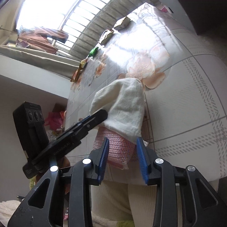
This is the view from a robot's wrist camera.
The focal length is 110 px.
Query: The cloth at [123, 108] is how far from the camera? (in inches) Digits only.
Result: 6.0
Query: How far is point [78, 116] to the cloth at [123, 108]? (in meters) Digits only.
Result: 0.299
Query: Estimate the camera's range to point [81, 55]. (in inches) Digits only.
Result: 83.1
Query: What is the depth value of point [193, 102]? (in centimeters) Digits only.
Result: 10.5
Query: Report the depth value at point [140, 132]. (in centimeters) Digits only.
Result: 13.6
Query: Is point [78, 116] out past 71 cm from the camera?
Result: no
